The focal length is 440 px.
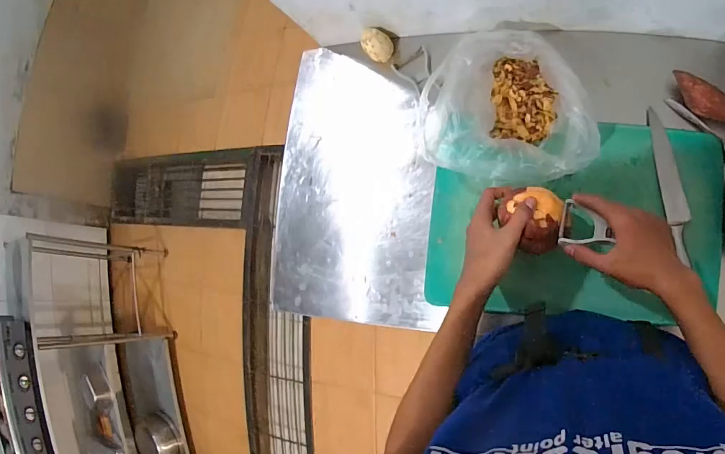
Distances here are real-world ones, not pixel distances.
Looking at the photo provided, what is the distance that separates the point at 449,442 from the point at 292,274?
0.546m

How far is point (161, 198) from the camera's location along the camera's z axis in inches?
91.84

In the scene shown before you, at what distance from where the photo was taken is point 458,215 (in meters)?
0.662

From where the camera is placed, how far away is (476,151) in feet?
1.897

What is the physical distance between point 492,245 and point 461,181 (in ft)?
0.597

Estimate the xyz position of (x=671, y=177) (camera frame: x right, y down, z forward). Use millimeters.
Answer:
(442, -75, 525)

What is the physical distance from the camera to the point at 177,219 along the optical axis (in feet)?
7.305

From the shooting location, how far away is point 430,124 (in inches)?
23.33

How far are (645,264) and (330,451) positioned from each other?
4.832 feet

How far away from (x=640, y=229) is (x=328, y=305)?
51.1 cm

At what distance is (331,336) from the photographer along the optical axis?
163.3cm

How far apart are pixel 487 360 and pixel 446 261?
22.1 cm

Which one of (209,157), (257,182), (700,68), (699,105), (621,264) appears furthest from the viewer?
(209,157)

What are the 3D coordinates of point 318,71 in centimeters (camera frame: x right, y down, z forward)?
(-9.6, -29.2, 81.6)

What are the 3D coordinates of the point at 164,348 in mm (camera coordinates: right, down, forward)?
(-996, 558, 1935)

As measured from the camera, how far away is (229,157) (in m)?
2.084

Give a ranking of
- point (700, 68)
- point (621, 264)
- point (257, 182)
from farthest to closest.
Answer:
point (257, 182)
point (700, 68)
point (621, 264)

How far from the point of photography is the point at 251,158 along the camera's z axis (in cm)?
193.5

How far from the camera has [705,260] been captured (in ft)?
1.630

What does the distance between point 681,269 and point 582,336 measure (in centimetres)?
15.0

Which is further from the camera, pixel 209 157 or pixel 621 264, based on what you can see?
pixel 209 157

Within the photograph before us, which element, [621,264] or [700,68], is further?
[700,68]

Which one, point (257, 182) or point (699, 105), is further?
point (257, 182)
